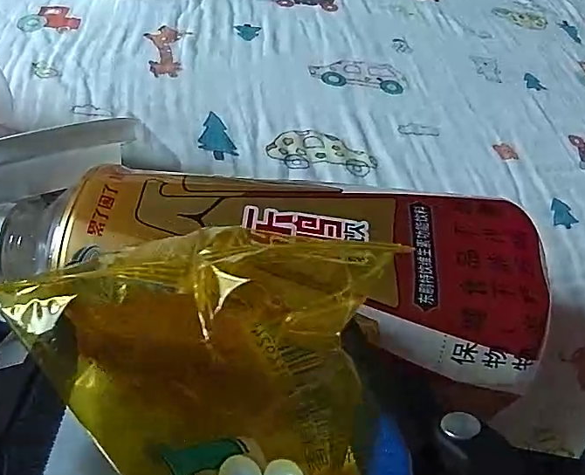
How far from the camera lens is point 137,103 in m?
0.26

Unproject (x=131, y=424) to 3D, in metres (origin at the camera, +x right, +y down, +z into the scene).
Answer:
(-0.031, 0.038, 0.100)

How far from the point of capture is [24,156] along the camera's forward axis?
0.14 m

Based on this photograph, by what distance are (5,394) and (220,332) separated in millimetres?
42

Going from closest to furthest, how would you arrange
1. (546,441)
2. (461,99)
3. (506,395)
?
(506,395) < (546,441) < (461,99)

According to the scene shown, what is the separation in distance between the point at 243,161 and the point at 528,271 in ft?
0.47

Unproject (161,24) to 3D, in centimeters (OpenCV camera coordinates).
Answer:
(-7.8, -13.0, 30.4)

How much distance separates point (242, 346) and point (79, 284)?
3.5 cm

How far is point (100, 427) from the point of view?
9.8 centimetres

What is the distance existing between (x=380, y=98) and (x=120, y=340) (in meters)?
0.22

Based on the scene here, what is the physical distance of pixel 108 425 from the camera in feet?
0.32

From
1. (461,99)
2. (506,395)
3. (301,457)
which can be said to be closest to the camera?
(301,457)

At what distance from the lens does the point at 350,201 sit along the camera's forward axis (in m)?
0.15

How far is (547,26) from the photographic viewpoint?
14.35 inches

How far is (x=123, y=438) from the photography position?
99 mm

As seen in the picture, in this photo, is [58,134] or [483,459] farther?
[58,134]

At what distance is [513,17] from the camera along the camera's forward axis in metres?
0.36

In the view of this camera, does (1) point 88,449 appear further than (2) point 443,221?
No

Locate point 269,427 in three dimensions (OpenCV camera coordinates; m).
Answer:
(-0.004, 0.037, 0.101)

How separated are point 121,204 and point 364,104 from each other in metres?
0.17

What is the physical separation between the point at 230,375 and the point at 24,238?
0.09 metres

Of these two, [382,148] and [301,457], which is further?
[382,148]

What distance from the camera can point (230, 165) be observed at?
0.24m
